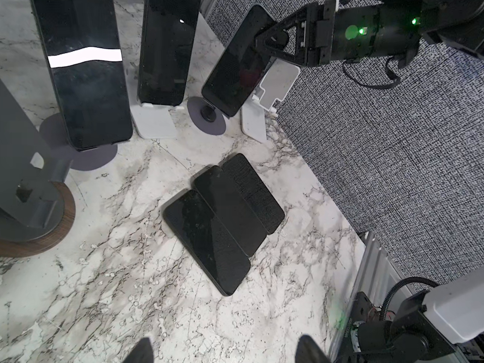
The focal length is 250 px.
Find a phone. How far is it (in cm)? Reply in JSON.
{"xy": [172, 2], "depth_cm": 29.9}
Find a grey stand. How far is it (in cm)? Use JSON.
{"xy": [87, 160], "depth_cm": 31.6}
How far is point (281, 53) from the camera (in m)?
0.359
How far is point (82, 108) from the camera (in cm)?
25.6
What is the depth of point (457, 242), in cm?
58.1
